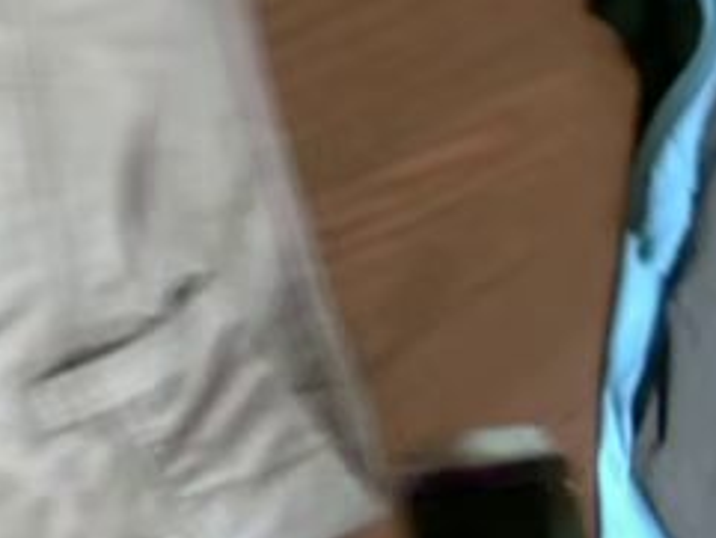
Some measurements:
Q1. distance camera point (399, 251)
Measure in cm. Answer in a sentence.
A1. The z-distance from the camera to point (399, 251) is 36.5cm.

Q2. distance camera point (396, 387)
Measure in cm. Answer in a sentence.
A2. The z-distance from the camera to point (396, 387) is 38.5cm.

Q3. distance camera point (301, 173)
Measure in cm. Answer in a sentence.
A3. The z-distance from the camera to point (301, 173) is 31.7cm.

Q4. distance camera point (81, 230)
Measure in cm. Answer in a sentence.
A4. The z-distance from the camera to point (81, 230) is 25.6cm.

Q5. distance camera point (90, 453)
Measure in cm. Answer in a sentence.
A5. The z-distance from the camera to point (90, 453) is 27.5cm.

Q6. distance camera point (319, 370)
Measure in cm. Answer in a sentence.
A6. The z-distance from the camera to point (319, 370) is 34.7cm.

